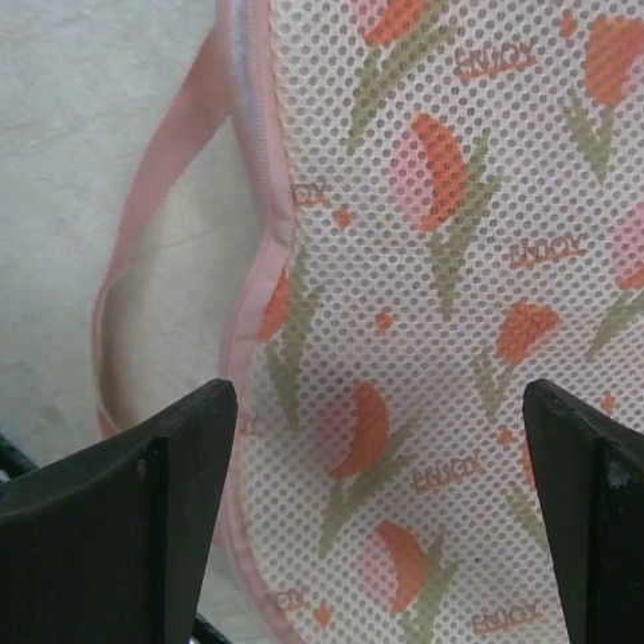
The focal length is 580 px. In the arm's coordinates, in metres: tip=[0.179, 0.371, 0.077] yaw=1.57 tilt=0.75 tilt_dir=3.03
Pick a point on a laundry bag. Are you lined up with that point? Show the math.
Laundry bag: at (503, 270)
Spot straight below the gripper: (374, 375)
Gap right in the picture ≈ 0.037 m
Gap up in the picture ≈ 0.029 m
Picture right, in the arm's axes = (cos(yaw), sin(yaw)) = (cos(1.57), sin(1.57)) = (0.001, 1.000)
Picture up, in the arm's axes = (-sin(yaw), cos(yaw)) = (-1.000, 0.001)
Move = gap right * picture right + gap up * picture up = 0.037 * (0.001, 1.000) + 0.029 * (-1.000, 0.001) = (-0.029, 0.037) m
Goal = tip + move = (0.179, 0.371) + (-0.029, 0.037) = (0.150, 0.408) m
Distance to move = sqrt((-0.029)^2 + 0.037^2) = 0.047 m
Lined up (within 0.02 m)? 0.047 >= 0.02, so no
